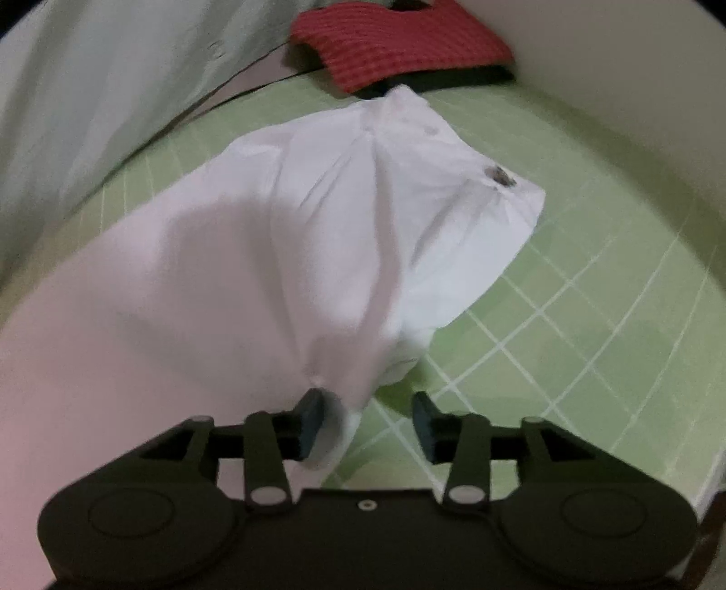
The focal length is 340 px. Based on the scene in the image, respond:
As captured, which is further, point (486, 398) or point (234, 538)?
point (486, 398)

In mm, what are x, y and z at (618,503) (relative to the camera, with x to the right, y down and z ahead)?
(47, 35, 42)

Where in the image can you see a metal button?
(499, 174)

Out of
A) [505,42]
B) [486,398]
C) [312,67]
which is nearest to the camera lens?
[486,398]

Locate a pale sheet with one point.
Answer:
(91, 91)

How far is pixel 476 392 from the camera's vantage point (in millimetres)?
175

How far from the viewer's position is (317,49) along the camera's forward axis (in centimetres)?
35.2

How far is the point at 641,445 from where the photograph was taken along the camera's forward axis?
0.14m

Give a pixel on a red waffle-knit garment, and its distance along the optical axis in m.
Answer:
[399,41], 0.344 m

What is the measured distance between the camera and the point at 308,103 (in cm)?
38.1

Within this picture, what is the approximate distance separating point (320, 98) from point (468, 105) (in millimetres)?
197

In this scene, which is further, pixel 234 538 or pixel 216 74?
pixel 216 74

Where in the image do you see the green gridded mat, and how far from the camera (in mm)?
(590, 295), 198 mm

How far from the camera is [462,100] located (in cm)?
36.1

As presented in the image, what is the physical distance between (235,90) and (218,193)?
0.33 m

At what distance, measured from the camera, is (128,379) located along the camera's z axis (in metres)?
0.19

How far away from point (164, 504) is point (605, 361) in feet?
0.74

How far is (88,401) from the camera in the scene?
178 mm

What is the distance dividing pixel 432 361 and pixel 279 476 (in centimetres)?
13.6

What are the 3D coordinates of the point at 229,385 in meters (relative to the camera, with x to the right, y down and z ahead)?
(-0.083, 0.042, 0.184)

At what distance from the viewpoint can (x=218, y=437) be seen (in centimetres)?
8.2
